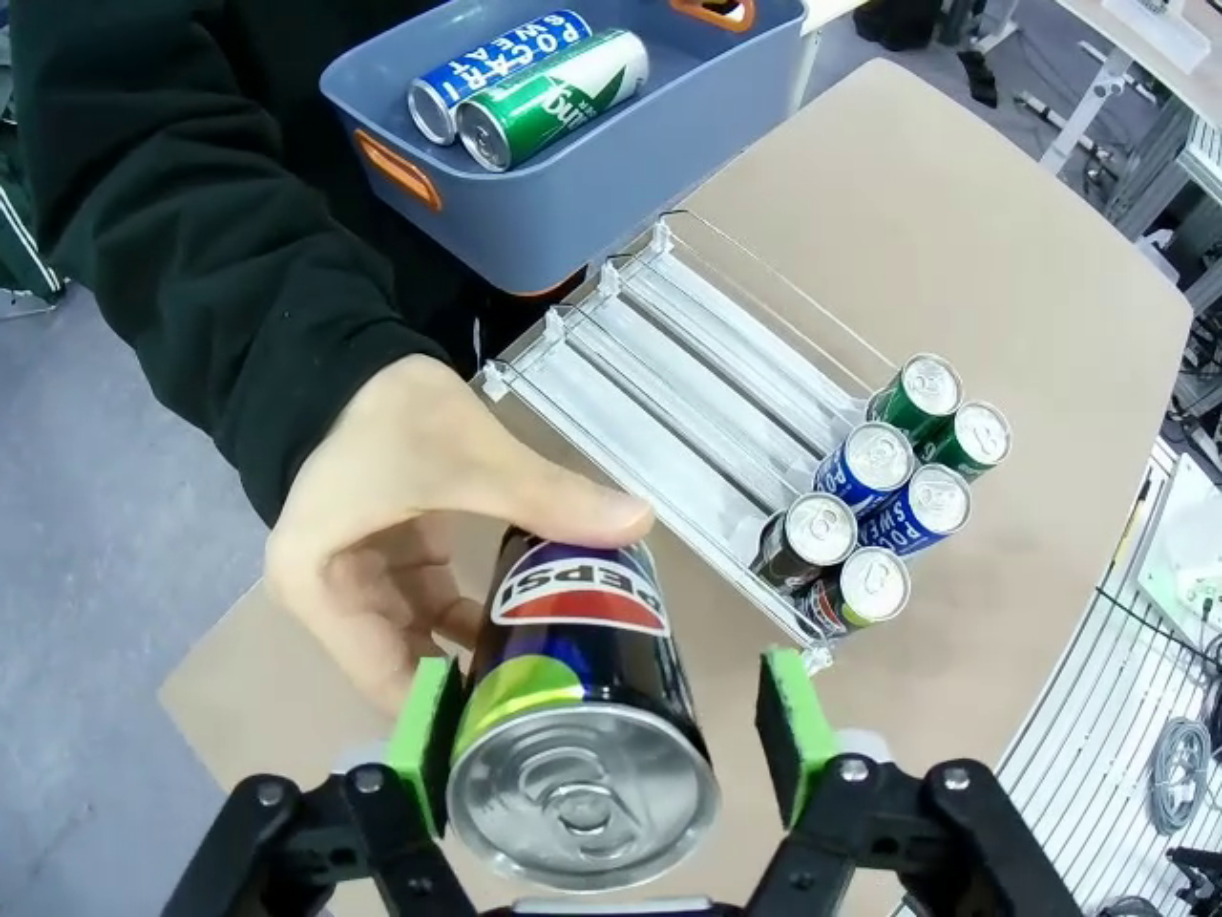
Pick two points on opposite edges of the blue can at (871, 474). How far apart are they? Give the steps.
Actual size ≈ 4.8 cm
Edge pixels: (842, 445), (891, 494)
Size in pixels = sqrt((891 - 842)^2 + (494 - 445)^2) = 69 px
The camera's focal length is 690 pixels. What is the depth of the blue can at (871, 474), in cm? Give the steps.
Depth = focal length * actual size / size in pixels = 690 * 4.8 / 69 = 48.0 cm
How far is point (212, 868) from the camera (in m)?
0.07
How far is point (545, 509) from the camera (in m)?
0.18
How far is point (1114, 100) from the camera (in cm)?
229.6
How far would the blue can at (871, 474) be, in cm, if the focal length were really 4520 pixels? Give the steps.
Depth = focal length * actual size / size in pixels = 4520 * 4.8 / 69 = 314.4 cm
